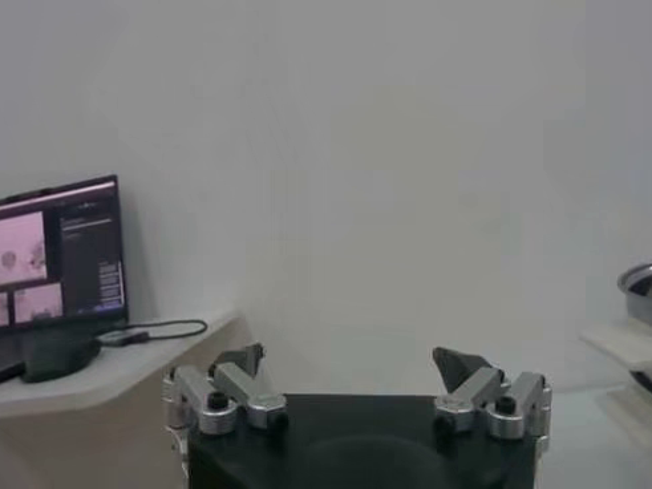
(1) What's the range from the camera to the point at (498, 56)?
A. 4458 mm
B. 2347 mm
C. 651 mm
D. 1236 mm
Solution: C
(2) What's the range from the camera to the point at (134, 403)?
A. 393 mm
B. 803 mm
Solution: B
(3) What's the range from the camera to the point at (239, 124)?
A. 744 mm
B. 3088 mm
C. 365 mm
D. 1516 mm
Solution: A
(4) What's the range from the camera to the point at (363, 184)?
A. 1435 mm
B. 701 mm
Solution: B
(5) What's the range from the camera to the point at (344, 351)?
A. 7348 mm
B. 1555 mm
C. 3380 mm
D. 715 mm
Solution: D
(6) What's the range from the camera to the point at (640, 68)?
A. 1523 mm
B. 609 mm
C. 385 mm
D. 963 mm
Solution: B
